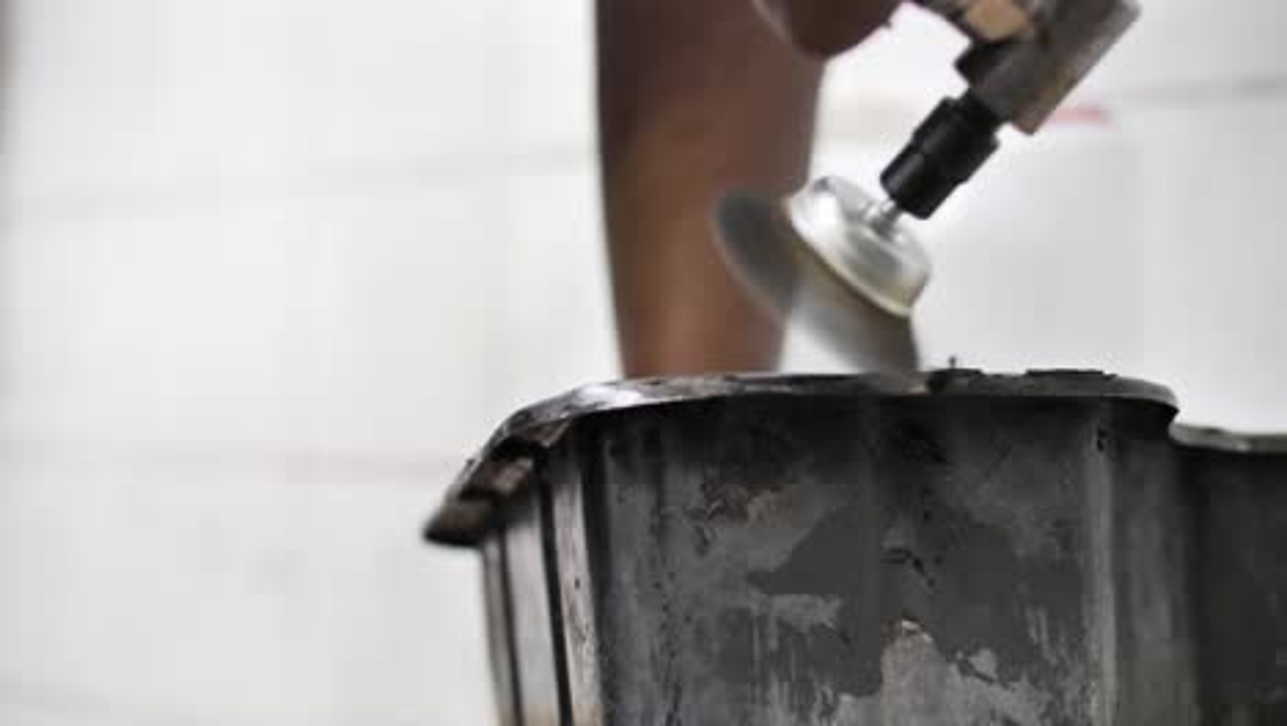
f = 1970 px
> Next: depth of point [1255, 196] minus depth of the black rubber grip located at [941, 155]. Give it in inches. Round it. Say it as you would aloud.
twelve inches
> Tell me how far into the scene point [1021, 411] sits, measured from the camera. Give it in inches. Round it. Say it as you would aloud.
twenty-three inches
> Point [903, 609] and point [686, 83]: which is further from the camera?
point [686, 83]
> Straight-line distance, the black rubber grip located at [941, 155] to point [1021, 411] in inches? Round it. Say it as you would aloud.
five inches
